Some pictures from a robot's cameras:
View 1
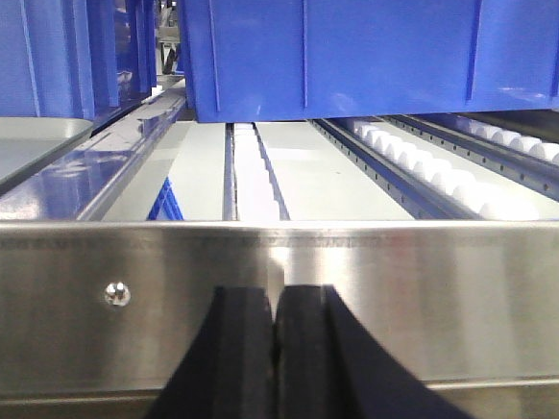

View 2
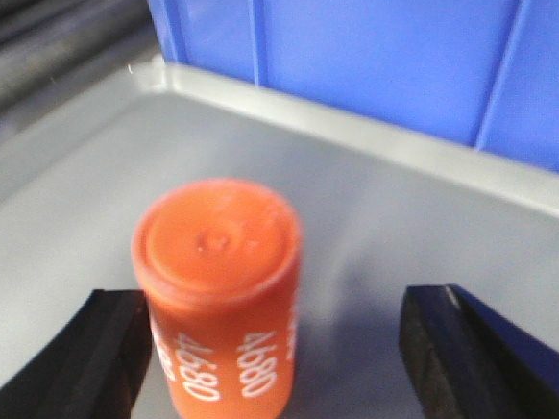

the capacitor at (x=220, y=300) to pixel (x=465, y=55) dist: 6.8 inches
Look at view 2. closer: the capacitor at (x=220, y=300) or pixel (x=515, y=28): the capacitor at (x=220, y=300)
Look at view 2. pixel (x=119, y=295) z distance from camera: 4.0 inches
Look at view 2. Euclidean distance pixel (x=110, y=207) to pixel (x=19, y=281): 2.1 inches
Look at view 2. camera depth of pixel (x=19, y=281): 8.4 inches
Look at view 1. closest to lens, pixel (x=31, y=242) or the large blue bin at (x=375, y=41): pixel (x=31, y=242)
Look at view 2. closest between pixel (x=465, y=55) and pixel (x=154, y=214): pixel (x=154, y=214)
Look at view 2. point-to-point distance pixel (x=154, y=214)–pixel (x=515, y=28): 6.7 inches
